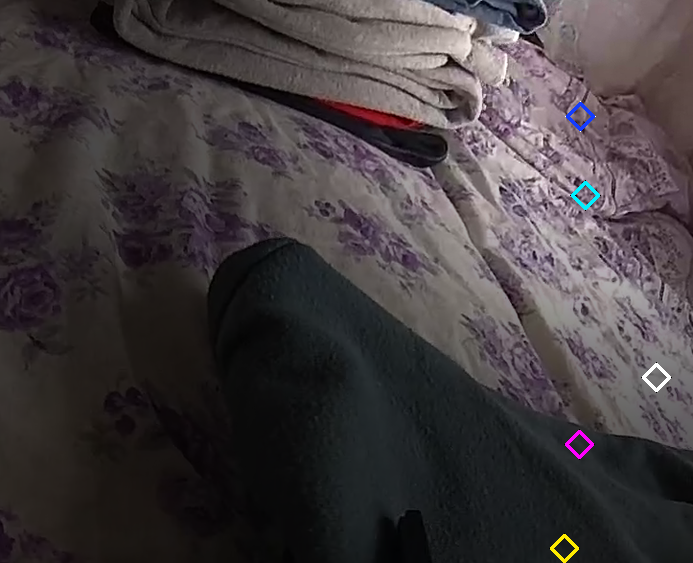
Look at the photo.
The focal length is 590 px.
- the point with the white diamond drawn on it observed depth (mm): 401
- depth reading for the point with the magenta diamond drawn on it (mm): 214
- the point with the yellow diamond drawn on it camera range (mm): 146
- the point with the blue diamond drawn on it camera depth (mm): 773
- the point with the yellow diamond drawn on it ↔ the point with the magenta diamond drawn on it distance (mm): 75
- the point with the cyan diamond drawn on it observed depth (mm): 690
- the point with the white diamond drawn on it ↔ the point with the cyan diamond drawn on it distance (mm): 345
